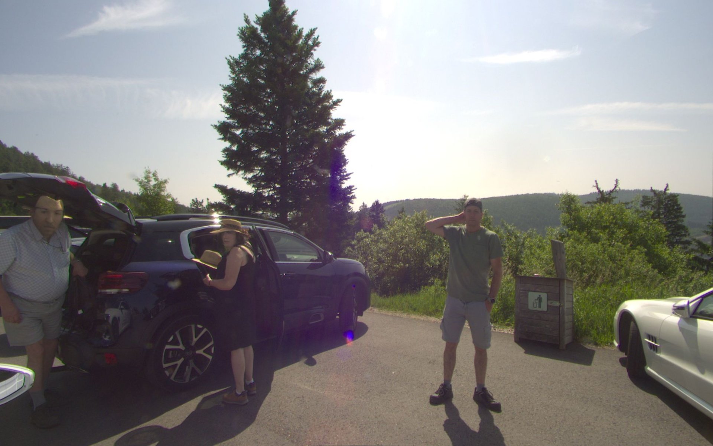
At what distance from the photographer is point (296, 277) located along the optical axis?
4.66 meters

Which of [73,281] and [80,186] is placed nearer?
[80,186]

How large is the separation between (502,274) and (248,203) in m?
11.9

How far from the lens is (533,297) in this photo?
5.26m

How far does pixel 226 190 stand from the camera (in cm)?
1399

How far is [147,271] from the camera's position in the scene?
324 cm

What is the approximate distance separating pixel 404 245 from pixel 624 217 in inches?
429

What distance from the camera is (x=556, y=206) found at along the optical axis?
598 inches

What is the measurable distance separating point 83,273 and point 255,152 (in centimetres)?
1090

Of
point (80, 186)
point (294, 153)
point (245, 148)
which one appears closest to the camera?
point (80, 186)

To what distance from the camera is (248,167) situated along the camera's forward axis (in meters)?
14.0

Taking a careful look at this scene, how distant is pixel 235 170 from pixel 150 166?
16.4 feet

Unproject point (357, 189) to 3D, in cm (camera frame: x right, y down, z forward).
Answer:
(0, -171, 1601)

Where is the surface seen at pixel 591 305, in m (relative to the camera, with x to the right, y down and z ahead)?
(3.67, 1.14, 5.72)

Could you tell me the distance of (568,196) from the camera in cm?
1487

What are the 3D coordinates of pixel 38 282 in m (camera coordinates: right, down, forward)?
(-2.50, 0.40, 2.85)

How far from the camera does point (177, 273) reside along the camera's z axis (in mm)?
3445

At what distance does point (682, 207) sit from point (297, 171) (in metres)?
56.2

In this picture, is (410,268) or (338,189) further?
(410,268)

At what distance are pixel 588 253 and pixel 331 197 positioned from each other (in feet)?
29.9

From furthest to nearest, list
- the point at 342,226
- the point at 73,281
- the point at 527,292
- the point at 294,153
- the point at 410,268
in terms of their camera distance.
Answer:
1. the point at 410,268
2. the point at 294,153
3. the point at 342,226
4. the point at 527,292
5. the point at 73,281

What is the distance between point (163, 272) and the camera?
3.41m

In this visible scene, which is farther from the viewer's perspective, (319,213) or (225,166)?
(225,166)
